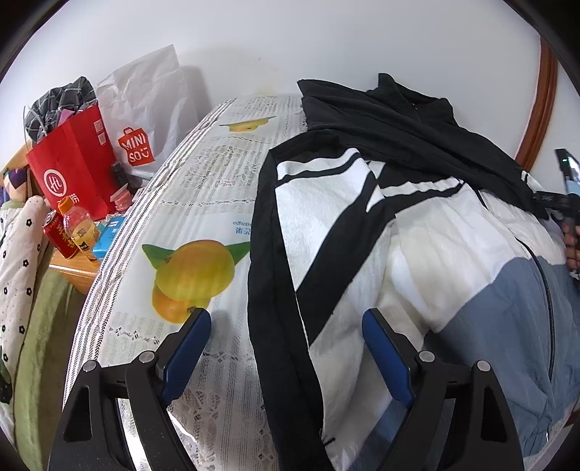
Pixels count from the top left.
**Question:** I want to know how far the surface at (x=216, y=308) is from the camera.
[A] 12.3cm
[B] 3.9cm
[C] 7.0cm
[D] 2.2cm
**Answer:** A

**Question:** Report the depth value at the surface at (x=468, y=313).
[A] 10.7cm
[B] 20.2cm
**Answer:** A

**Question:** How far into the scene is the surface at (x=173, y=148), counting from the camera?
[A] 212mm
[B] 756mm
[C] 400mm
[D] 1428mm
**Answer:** C

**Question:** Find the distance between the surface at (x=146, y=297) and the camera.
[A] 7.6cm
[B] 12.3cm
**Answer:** B

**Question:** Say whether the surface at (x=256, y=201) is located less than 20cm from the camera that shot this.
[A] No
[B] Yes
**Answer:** B

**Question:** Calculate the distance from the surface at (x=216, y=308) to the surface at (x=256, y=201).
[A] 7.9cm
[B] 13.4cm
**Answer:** A

